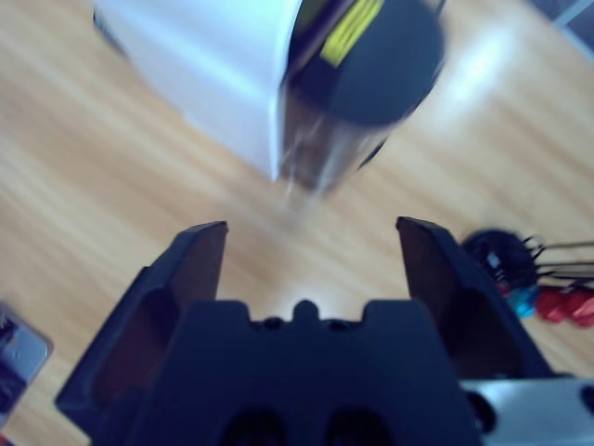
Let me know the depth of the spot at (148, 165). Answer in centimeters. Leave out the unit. 30.2
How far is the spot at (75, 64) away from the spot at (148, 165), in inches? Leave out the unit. 5.7
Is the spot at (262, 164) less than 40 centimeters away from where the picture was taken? yep
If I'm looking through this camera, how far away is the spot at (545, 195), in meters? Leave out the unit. 0.353
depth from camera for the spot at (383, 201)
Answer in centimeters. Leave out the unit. 32.9
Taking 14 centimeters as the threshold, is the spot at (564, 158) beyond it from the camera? yep
